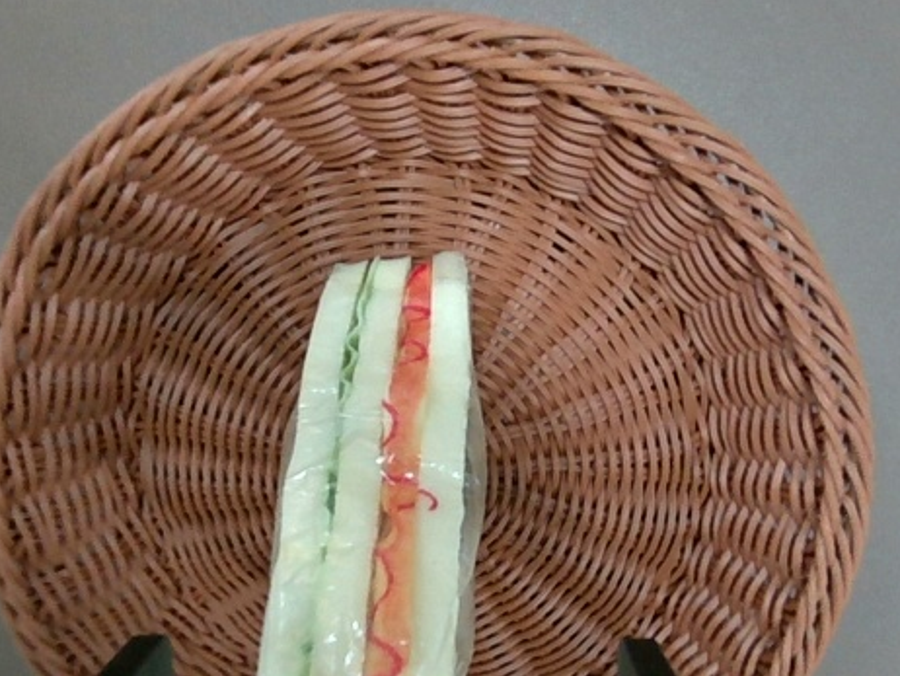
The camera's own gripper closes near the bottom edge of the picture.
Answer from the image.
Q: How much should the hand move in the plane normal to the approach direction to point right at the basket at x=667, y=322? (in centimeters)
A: Right 8.8 cm and up 6.4 cm
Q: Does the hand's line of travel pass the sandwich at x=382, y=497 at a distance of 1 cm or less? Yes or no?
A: No
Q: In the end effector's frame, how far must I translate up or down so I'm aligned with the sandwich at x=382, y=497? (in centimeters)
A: Up 2.1 cm
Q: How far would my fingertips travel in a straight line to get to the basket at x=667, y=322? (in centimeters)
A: ~16.1 cm
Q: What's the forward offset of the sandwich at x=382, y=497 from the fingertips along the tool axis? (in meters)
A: ~0.043 m
